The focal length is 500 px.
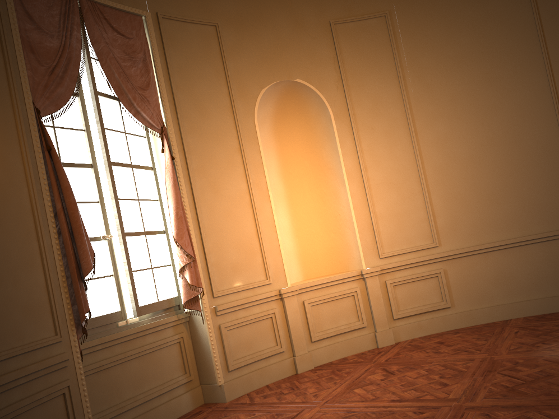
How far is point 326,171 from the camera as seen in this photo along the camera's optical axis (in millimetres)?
5901

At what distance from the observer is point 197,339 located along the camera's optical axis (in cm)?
474

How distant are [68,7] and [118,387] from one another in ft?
10.3

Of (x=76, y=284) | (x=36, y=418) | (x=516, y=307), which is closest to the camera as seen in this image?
(x=36, y=418)

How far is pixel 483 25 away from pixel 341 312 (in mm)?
3636

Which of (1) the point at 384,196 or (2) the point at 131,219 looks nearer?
(2) the point at 131,219

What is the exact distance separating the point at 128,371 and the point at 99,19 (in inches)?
120

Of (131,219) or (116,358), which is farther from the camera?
(131,219)

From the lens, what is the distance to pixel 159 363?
4405 mm

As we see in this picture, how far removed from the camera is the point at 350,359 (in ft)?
17.0

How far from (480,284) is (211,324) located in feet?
10.2

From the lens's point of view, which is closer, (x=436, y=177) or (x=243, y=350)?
(x=243, y=350)

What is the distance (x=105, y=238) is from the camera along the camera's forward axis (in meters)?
4.24

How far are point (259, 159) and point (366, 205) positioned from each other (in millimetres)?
1344

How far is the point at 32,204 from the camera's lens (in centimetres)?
346

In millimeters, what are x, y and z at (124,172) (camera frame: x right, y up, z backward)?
(-1364, 321, -4485)

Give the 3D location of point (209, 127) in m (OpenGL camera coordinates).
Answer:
(-0.70, 0.82, -5.10)

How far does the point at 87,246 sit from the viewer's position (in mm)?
3627

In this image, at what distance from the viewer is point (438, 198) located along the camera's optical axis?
569cm

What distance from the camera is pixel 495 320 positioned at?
18.0ft

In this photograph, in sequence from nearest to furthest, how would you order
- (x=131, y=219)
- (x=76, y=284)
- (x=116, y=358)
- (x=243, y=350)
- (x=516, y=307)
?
(x=76, y=284) → (x=116, y=358) → (x=131, y=219) → (x=243, y=350) → (x=516, y=307)

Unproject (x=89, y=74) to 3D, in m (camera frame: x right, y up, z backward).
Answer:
(-1.60, 1.14, -4.36)

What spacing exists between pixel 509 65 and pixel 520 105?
0.47 metres
